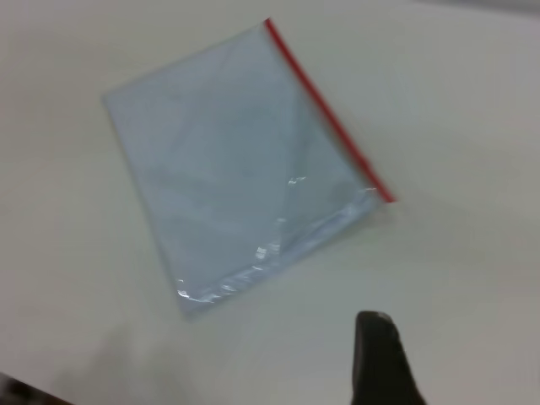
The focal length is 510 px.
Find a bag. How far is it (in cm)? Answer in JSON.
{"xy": [228, 161], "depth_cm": 55.9}
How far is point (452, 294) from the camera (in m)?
0.453
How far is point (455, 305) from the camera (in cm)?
44.8
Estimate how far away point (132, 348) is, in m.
0.491
